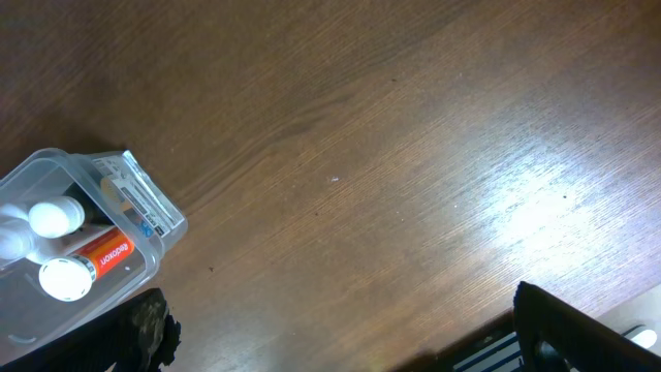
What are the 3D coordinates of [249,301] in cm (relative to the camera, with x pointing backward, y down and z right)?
(-39.8, 13.8, -9.3)

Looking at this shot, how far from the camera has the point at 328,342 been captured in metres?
0.410

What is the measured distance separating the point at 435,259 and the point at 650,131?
25.5 cm

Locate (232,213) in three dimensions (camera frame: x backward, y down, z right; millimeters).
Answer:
(-371, 32, -105)

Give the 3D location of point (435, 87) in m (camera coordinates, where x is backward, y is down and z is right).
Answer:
(-0.336, -0.098, 0.108)

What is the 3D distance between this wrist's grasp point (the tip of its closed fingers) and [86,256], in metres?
0.241

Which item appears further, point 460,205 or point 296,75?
point 460,205

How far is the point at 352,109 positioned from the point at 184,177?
195mm

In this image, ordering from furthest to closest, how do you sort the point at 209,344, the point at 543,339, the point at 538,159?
the point at 209,344, the point at 538,159, the point at 543,339

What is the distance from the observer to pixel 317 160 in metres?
0.356

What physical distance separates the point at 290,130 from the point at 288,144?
0.047 feet

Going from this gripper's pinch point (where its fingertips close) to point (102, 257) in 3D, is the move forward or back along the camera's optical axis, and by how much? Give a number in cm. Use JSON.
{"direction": "forward", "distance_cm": 16.9}

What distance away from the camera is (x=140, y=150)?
0.356 metres

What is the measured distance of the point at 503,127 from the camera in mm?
344

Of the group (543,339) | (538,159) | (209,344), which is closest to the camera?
(543,339)

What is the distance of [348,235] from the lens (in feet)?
1.231

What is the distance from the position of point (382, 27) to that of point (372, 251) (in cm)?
23.5

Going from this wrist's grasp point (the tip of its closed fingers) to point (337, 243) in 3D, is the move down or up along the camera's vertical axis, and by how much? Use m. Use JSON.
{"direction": "down", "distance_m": 0.031}

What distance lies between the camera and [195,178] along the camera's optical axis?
0.362 meters

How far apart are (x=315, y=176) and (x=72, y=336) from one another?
0.299 metres

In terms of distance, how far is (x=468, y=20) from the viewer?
321 millimetres

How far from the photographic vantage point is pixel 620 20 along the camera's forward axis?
31.9 centimetres

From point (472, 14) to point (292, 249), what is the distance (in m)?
0.303

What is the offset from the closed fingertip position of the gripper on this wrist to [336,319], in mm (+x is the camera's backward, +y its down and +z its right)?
(-307, 127, 11)

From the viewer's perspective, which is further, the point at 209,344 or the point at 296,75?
the point at 209,344

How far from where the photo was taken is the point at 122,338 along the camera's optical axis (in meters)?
0.072

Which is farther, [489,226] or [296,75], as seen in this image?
[489,226]
